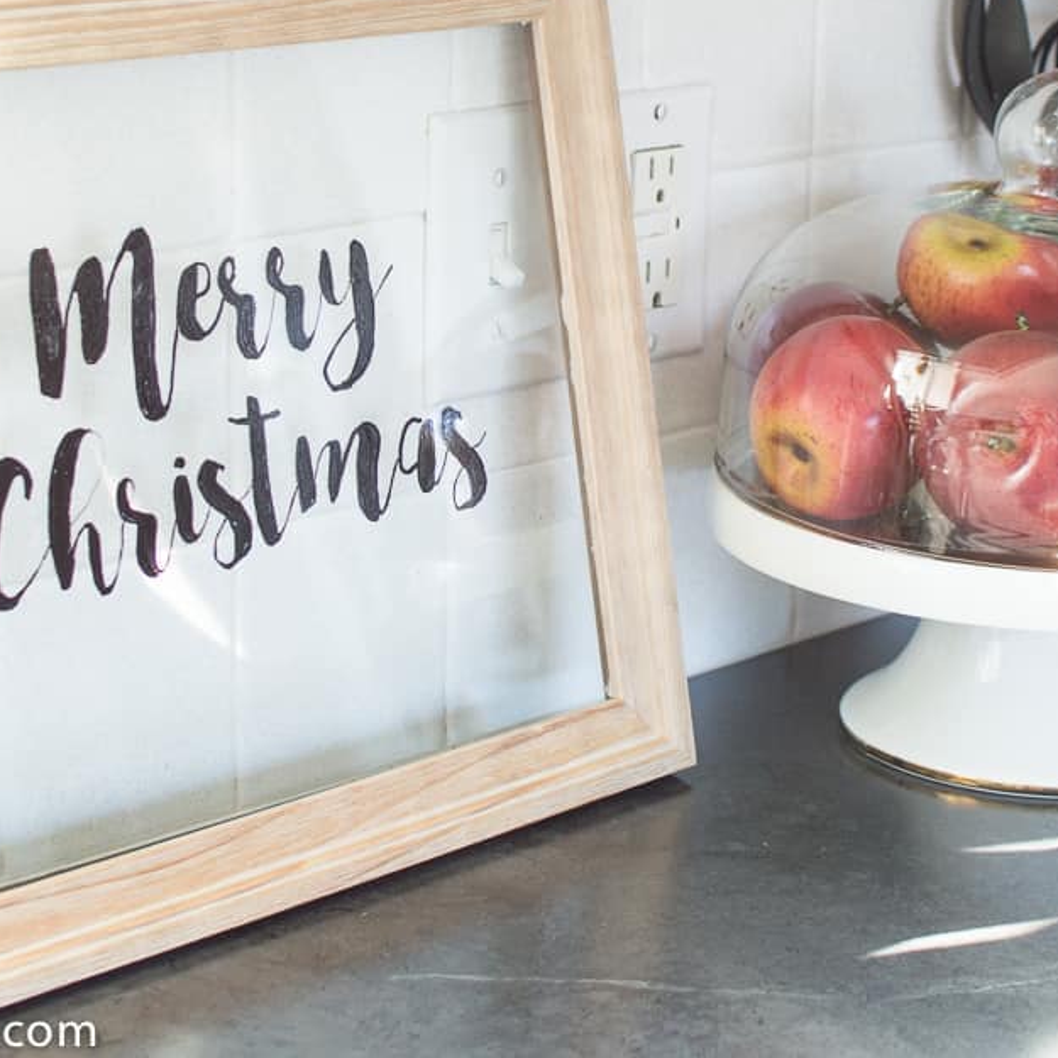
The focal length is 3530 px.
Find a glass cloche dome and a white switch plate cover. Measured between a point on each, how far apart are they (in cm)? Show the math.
Glass cloche dome: pixel (1040, 369), depth: about 136.5 cm
White switch plate cover: pixel (515, 202), depth: about 139.5 cm
Gap in the image plane: about 21.4 cm
Depth gap = 139.5 - 136.5 = 3.0 cm
Straight-line distance = sqrt(gap in the image plane^2 + depth gap^2) = sqrt(21.4^2 + 3.0^2) = 21.6 cm
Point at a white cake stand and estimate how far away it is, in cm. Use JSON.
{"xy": [1052, 644], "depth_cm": 143.2}
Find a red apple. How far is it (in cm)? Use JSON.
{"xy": [1028, 437], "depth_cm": 135.6}
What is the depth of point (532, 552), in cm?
143.0
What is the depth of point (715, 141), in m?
1.502
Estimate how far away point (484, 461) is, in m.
1.406
